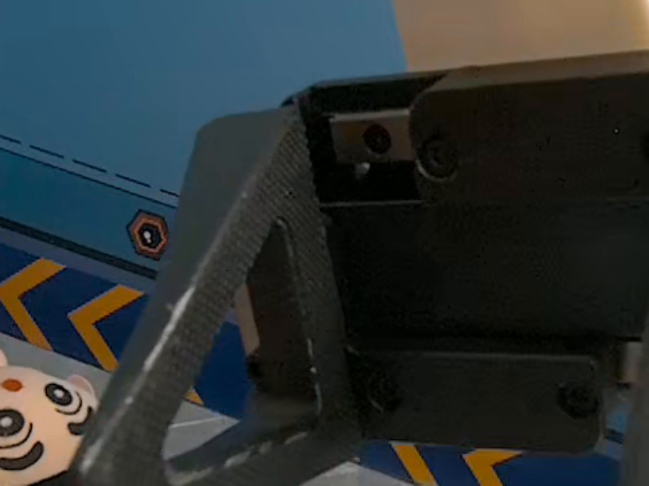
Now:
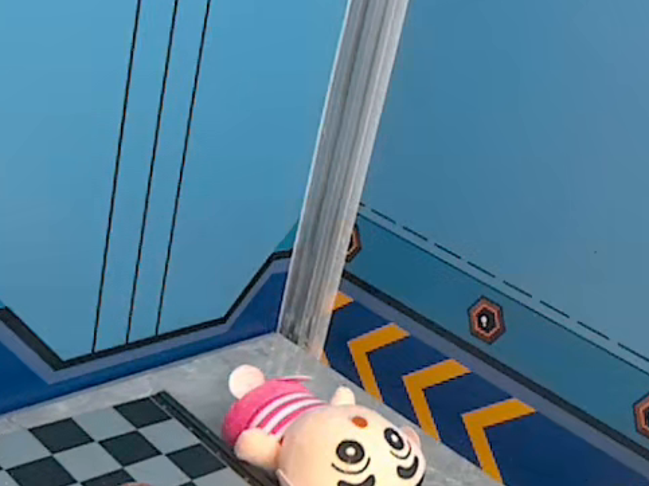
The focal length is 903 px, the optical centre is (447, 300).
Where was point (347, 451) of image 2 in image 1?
[1, 423]
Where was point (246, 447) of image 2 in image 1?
out of view
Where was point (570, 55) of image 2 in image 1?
out of view
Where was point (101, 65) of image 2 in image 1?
out of view
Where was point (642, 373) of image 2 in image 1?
hidden
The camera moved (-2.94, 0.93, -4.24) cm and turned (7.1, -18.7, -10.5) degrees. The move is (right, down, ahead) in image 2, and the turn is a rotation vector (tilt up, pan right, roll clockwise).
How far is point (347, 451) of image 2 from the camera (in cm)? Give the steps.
Same point in image 1: (1, 423)
Lens distortion: small, but non-square pixels can throw off triangulation
Depth ≈ 69.1 cm
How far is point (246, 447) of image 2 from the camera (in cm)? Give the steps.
Same point in image 1: out of view, so can't triangulate
Depth ≈ 72.2 cm
